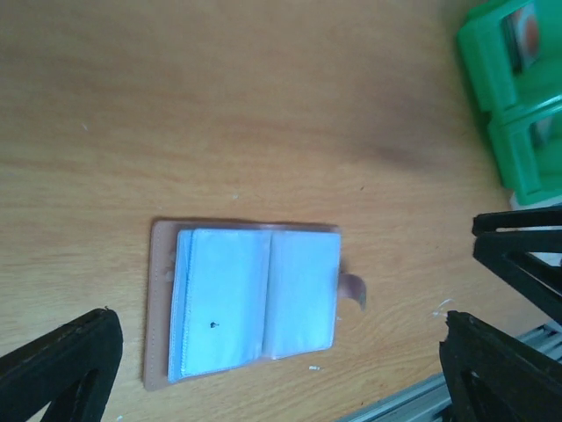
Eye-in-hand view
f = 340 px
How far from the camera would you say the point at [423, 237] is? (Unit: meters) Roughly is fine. 0.37 meters.
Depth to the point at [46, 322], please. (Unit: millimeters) 182 millimeters.
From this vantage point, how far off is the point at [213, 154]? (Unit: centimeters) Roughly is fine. 23 centimeters.
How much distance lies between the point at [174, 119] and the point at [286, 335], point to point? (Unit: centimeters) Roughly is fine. 17 centimeters.
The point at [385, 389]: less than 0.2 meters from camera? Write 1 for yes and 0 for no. 0
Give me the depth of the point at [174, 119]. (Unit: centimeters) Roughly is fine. 21 centimeters.
